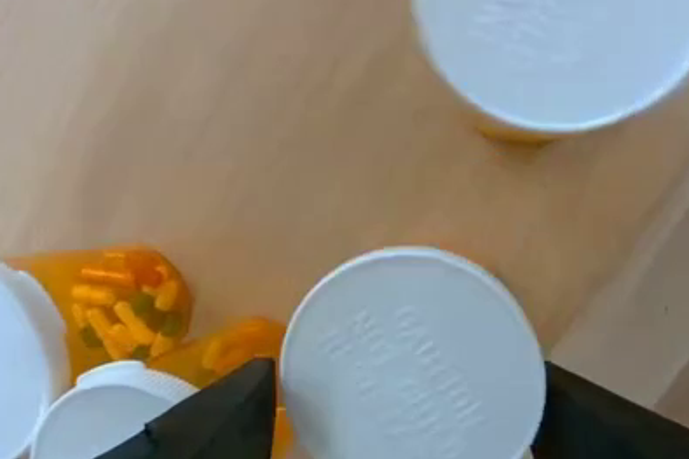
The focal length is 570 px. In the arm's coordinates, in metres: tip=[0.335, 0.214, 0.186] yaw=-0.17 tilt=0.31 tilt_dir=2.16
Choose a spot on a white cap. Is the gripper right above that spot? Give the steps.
White cap: at (412, 365)
Spot straight below the gripper: (411, 387)
Gap right in the picture ≈ 0.002 m
Gap up in the picture ≈ 0.010 m
Picture right, in the arm's axes = (cos(yaw), sin(yaw)) = (cos(-0.17), sin(-0.17)) = (0.986, -0.169)
Picture up, in the arm's axes = (-sin(yaw), cos(yaw)) = (0.169, 0.986)
Move = gap right · picture right + gap up · picture up = 0.002 · (0.986, -0.169) + 0.010 · (0.169, 0.986) = (0.004, 0.010) m
New position = tip + move = (0.335, 0.214) + (0.004, 0.010) = (0.339, 0.224) m
Distance to move = √(0.004² + 0.010²) = 0.011 m
Lined up (within 0.02 m)? 0.011 < 0.02, so yes
